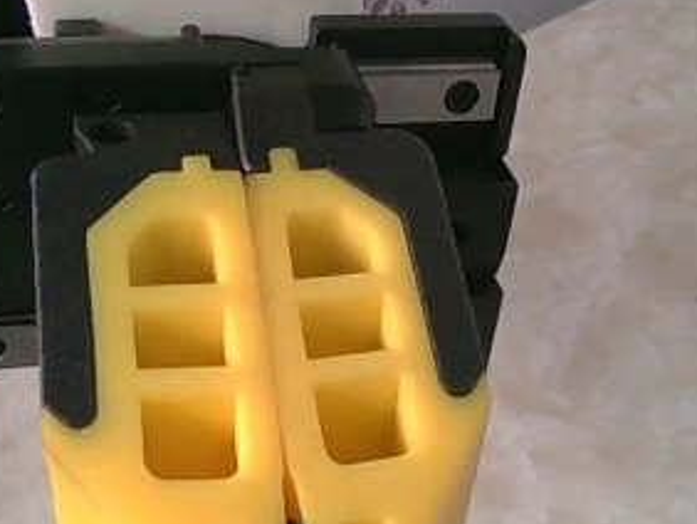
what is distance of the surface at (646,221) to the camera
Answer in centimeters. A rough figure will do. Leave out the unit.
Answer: 58
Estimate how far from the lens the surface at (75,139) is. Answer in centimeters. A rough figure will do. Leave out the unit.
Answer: 14
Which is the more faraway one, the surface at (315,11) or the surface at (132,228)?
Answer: surface at (315,11)
